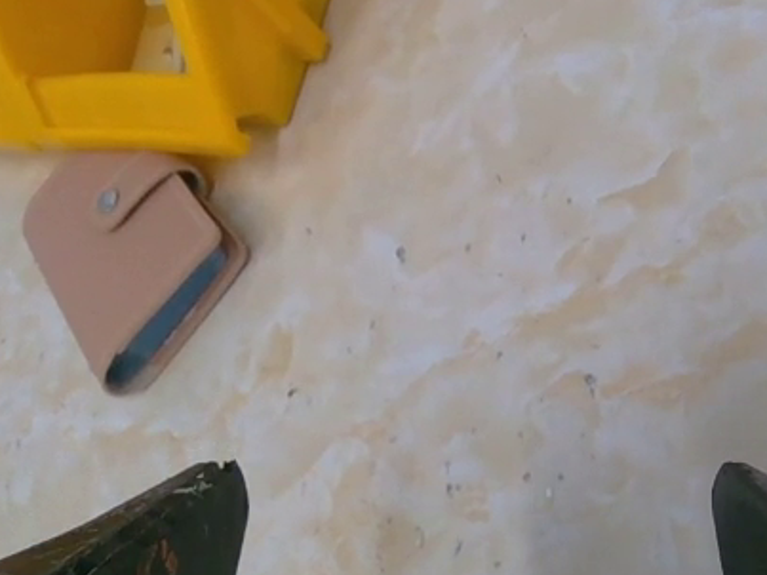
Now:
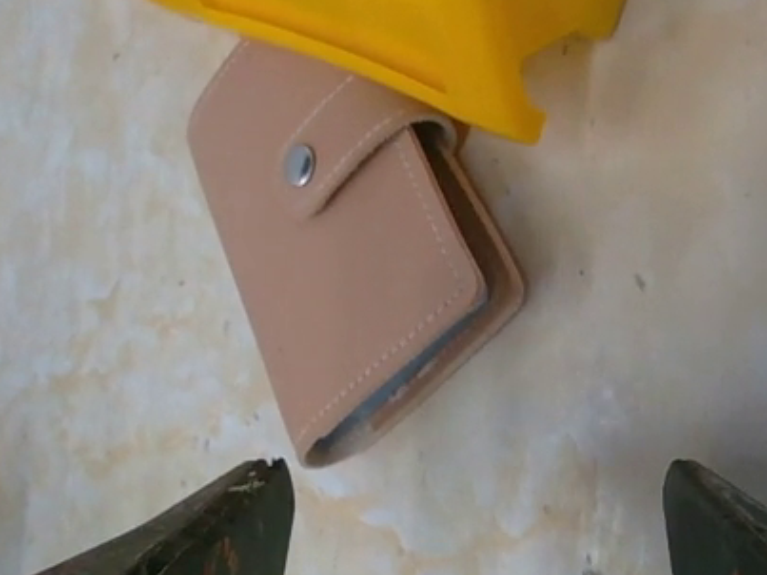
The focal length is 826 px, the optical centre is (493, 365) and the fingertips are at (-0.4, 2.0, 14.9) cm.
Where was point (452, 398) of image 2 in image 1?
[207, 331]
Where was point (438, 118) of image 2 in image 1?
[193, 169]
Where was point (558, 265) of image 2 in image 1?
[267, 239]
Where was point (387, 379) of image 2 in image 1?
[166, 300]
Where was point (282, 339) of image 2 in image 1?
[92, 305]
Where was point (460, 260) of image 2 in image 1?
[208, 223]
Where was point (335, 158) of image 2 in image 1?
[132, 190]
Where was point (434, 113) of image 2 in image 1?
[190, 163]
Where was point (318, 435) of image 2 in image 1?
[116, 352]
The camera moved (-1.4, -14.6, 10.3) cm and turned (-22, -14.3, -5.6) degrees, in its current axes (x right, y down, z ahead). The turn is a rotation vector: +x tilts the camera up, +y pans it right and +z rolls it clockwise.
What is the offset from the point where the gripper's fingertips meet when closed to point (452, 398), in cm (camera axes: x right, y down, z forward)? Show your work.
Same point in image 1: (207, 331)
Lens distortion: small
Corrected for the turn = (207, 331) rotated by (22, 14.3, 5.6) degrees = (430, -19)
Disparity in y = -19 - 398 = -417 px
Pixels from centre = -19 - 365 = -384 px
Depth = (focal length · move down - pixels from centre · move ahead) / disparity = (826 · (-14.6) - (-384) · 10.3) / (-417) = (-12059.6 - (-3955.2)) / (-417) = -8104.4 / (-417) = 19.4 cm
Right of the camera = (x - centre x) · depth / focal length = (452 - 493) · 19.4 / 826 = -1.0 cm
Down from the camera = (y - centre y) · depth / focal length = (398 - 365) · 19.4 / 826 = 0.8 cm
From the fingertips = (right, down, depth) - fingertips = (-1.0, 0.8, 19.4) - (-0.4, 2.0, 14.9) = (-0.6, -1.2, 4.5) cm
Would the fingertips close on that exact spot? no
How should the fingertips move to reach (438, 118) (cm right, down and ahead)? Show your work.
Same point in image 1: (193, 169)
Lens distortion: small
Corrected for the turn = (193, 169) rotated by (22, 14.3, 5.6) degrees = (418, -220)
Disparity in y = -220 - 118 = -338 px
Pixels from centre = -220 - 365 = -585 px
Depth = (focal length · move down - pixels from centre · move ahead) / disparity = (826 · (-14.6) - (-585) · 10.3) / (-338) = (-12059.6 - (-6025.5)) / (-338) = -6034.1 / (-338) = 17.9 cm
Right of the camera = (x - centre x) · depth / focal length = (438 - 493) · 17.9 / 826 = -1.2 cm
Down from the camera = (y - centre y) · depth / focal length = (118 - 365) · 17.9 / 826 = -5.4 cm
From the fingertips = (right, down, depth) - fingertips = (-1.2, -5.4, 17.9) - (-0.4, 2.0, 14.9) = (-0.8, -7.4, 3.0) cm
Would the fingertips close on that exact spot? no
